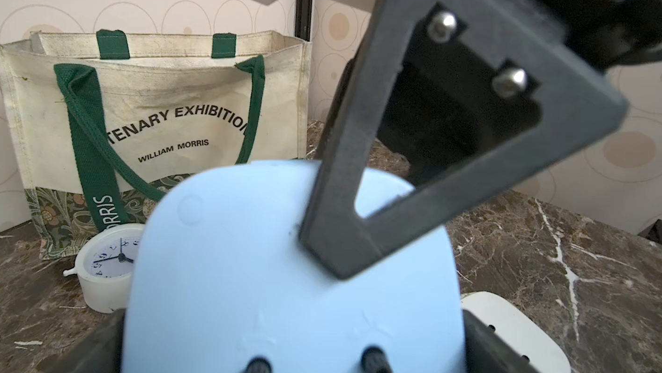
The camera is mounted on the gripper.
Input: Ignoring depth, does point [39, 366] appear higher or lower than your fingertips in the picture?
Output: lower
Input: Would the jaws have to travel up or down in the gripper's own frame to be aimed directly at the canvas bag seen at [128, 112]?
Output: down
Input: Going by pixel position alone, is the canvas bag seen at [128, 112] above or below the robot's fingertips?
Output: above
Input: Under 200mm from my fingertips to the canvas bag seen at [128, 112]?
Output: no
